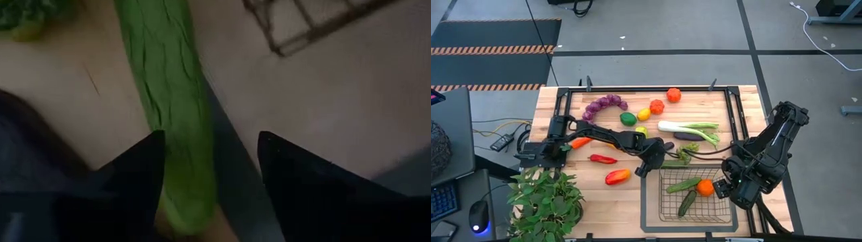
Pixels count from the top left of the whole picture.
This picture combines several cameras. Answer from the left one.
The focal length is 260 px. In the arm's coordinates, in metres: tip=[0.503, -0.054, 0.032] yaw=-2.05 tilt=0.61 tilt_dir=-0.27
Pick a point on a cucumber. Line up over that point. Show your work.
Cucumber: pixel (163, 84)
Spot straight below the gripper: (220, 149)
Offset right in the image: about -0.025 m
Offset up in the image: about 0.028 m
Image right, in the arm's axes = (cos(yaw), sin(yaw)) = (cos(-2.05), sin(-2.05)) = (-0.461, -0.887)
Image up, in the arm's axes = (-sin(yaw), cos(yaw)) = (0.887, -0.461)
Move = offset right * image right + offset up * image up = -0.025 * (-0.461, -0.887) + 0.028 * (0.887, -0.461) = (0.036, 0.009) m
Goal = tip + move = (0.503, -0.054) + (0.036, 0.009) = (0.539, -0.045) m
Distance to move = sqrt(0.036^2 + 0.009^2) = 0.037 m
Lined up already (within 0.02 m)? 0.037 >= 0.02, so no
